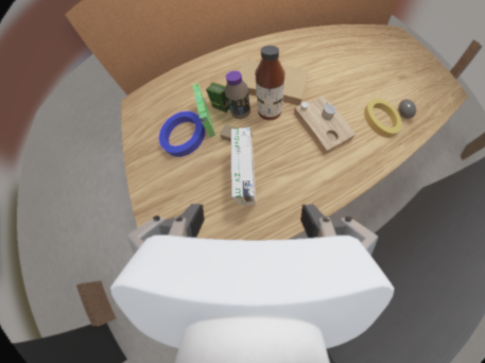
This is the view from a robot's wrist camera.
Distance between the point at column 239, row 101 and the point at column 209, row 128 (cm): 8.2
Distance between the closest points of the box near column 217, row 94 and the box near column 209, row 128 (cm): 1.1
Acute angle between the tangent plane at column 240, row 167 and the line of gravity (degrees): 90
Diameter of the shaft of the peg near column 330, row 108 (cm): 2.6
